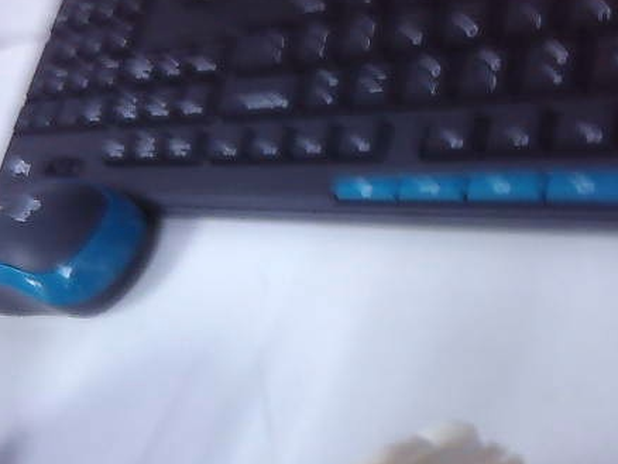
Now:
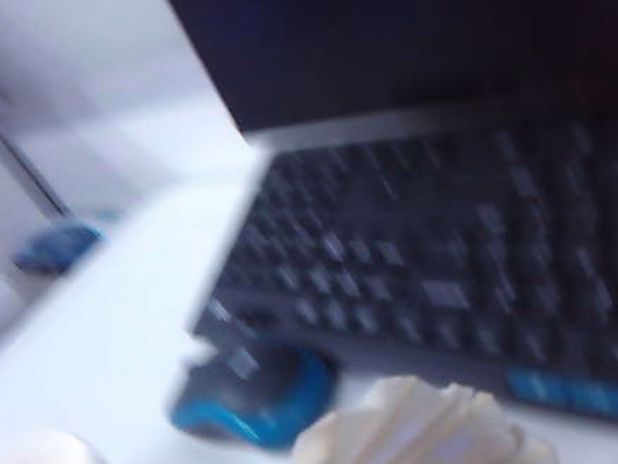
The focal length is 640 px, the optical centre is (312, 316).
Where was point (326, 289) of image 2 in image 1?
[131, 115]
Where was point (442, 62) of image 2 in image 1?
out of view
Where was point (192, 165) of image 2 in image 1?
[1, 19]
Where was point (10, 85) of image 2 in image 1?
out of view
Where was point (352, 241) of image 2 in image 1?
[157, 55]
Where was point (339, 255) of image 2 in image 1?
[144, 73]
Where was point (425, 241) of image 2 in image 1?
[238, 40]
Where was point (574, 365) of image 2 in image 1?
[403, 153]
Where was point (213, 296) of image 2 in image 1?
[10, 149]
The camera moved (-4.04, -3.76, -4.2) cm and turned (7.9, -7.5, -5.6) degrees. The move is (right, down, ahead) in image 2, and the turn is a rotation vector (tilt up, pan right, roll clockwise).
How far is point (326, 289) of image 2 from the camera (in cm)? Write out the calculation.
In image 1: (131, 115)
Lens distortion: small
Without the rotation = (131, 115) rotated by (-7.9, 7.5, 5.6) degrees = (238, 201)
Parallax in x = 238 - 326 = -88 px
Pixels from centre = 238 - 312 = -74 px
Depth = (focal length * move right - pixels from centre * move ahead) / parallax = (640 * (-4.04) - (-74) * (-4.2)) / (-88) = (-2585.6 - 310.8) / (-88) = -2896.4 / (-88) = 32.9 cm
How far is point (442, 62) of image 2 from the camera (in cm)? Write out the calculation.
In image 1: out of view, so can't triangulate
Depth ~ 28.6 cm
